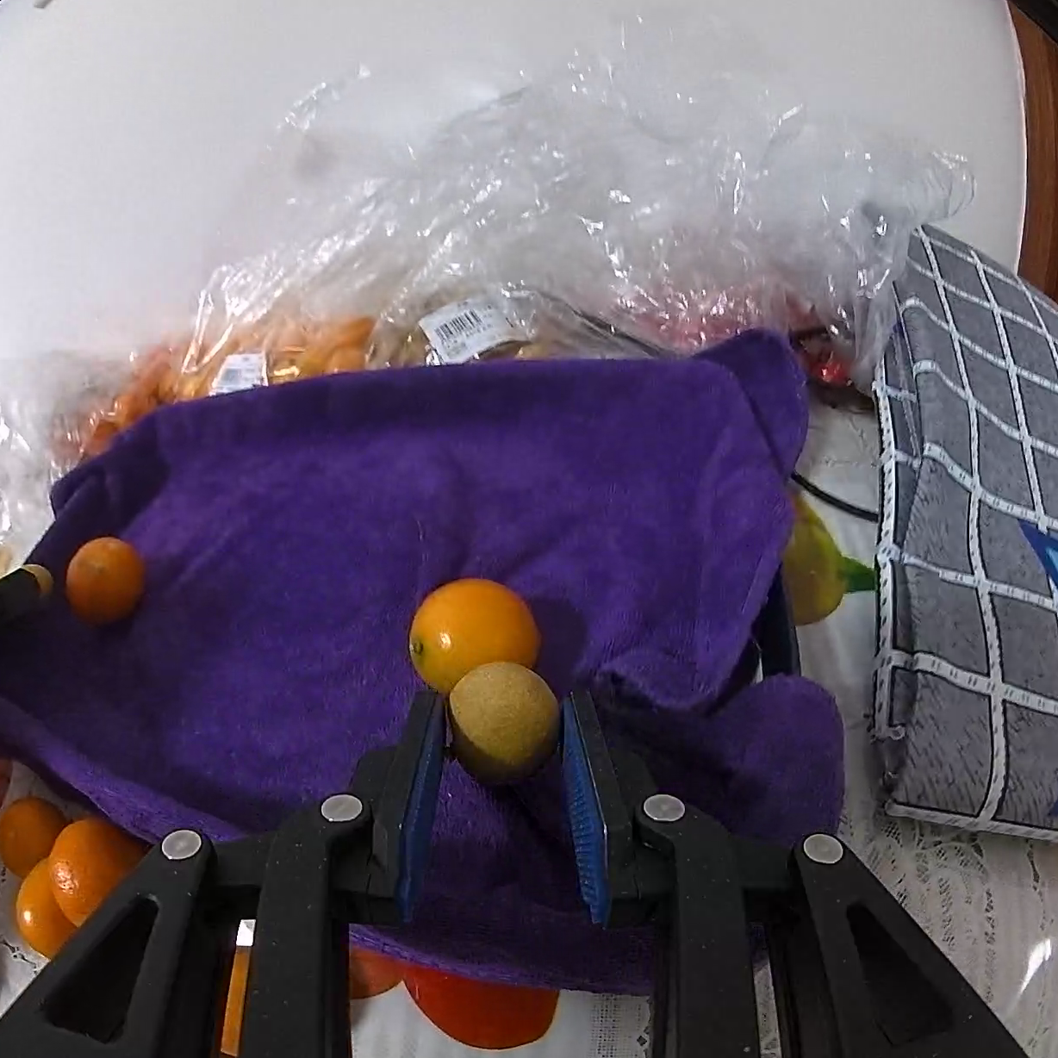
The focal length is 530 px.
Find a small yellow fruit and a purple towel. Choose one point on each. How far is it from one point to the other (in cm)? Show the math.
Small yellow fruit: at (503, 711), depth ≈ 11.0 cm
Purple towel: at (293, 520), depth ≈ 22.1 cm
Gap in the image plane ≈ 10.6 cm
Depth gap = 22.1 - 11.0 = 11.1 cm
Total distance = √(gap in the image plane² + depth gap²) = √(10.6² + 11.1²) = 15.3 cm
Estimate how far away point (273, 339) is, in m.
0.29
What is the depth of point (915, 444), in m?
0.15
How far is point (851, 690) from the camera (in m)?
0.14
